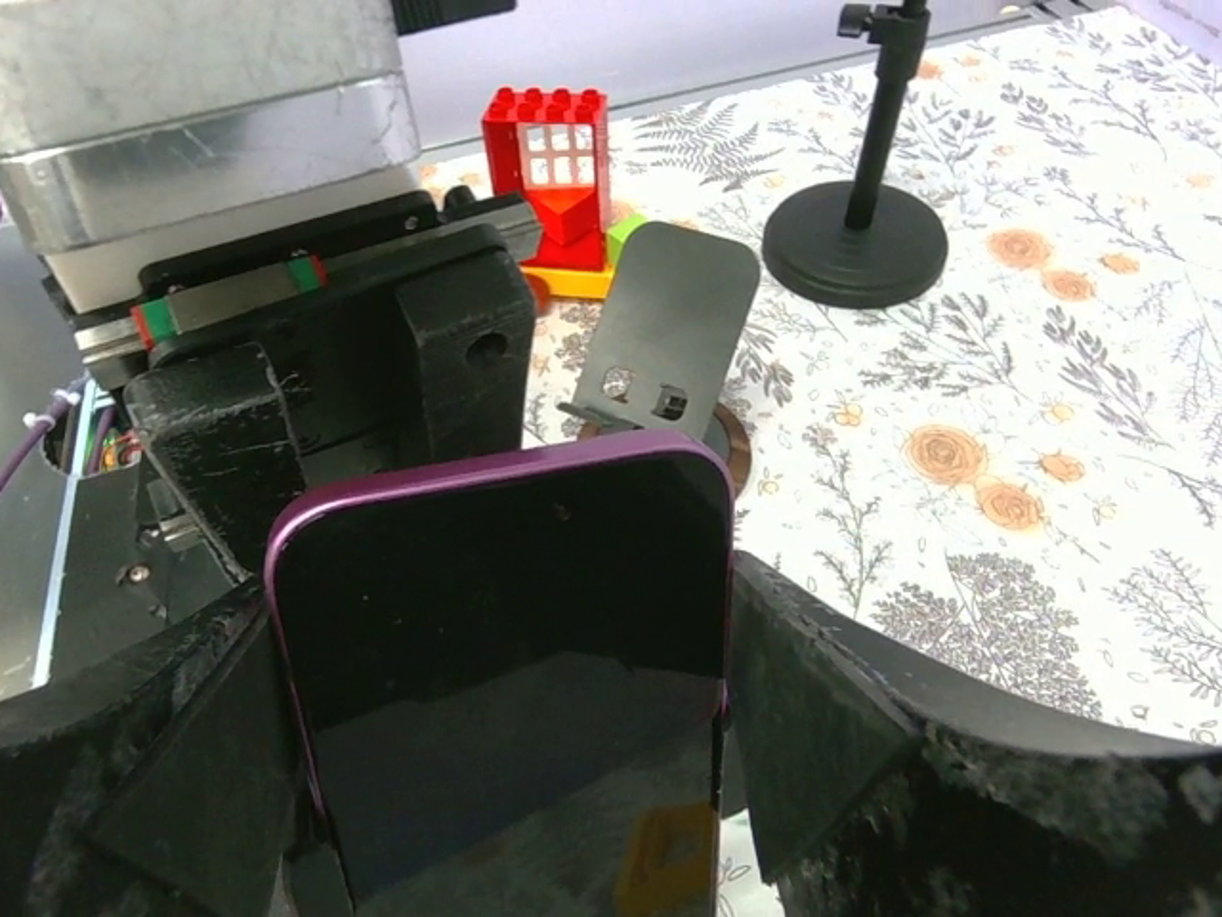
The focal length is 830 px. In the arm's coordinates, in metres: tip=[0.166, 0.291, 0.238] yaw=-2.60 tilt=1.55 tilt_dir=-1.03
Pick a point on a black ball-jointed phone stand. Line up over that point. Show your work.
Black ball-jointed phone stand: pixel (854, 243)
Where the gripper would land: (517, 569)
Gap right in the image: about 0.182 m
Gap up in the image: about 0.349 m
Image right, in the arm's axes = (cos(yaw), sin(yaw)) = (cos(-2.60), sin(-2.60)) = (-0.857, -0.516)
Image up, in the arm's axes = (-sin(yaw), cos(yaw)) = (0.516, -0.857)
Move = gap right * image right + gap up * image up = 0.182 * (-0.857, -0.516) + 0.349 * (0.516, -0.857) = (0.024, -0.393) m
Goal = tip + move = (0.166, 0.291) + (0.024, -0.393) = (0.190, -0.102) m
Distance to move = sqrt(0.024^2 + (-0.393)^2) = 0.394 m
Lined up before the move (within 0.02 m)? 0.394 >= 0.02, so no
